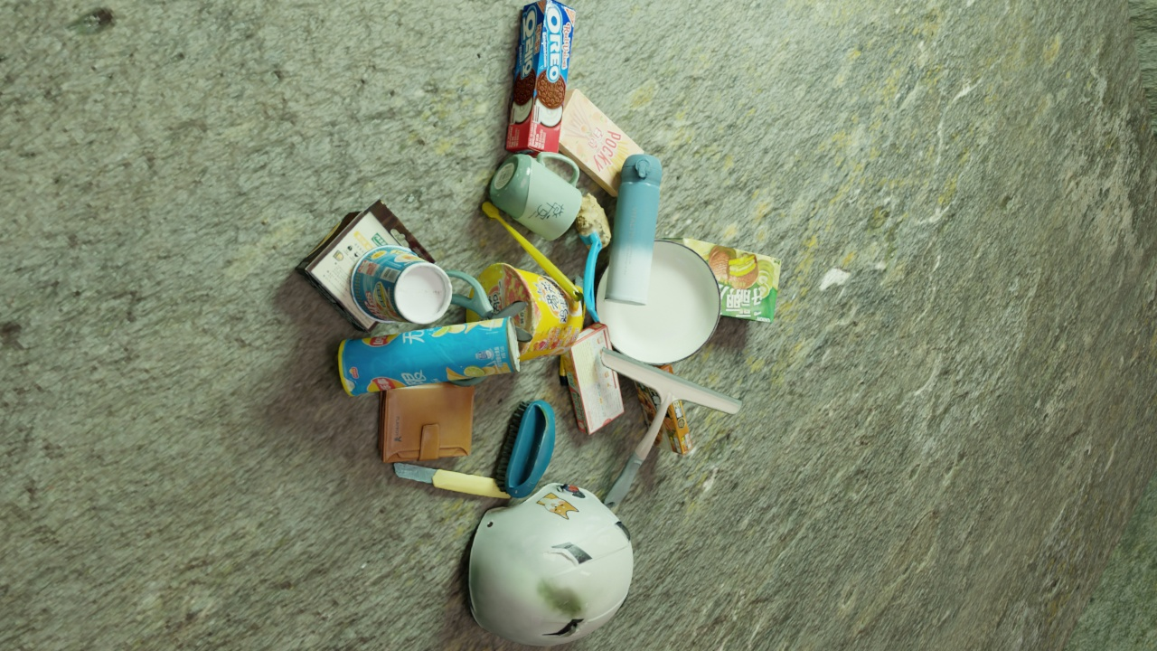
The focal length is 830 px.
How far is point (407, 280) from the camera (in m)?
0.927
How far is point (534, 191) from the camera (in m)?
1.099
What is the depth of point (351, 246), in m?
1.000
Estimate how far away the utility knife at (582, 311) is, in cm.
124.7
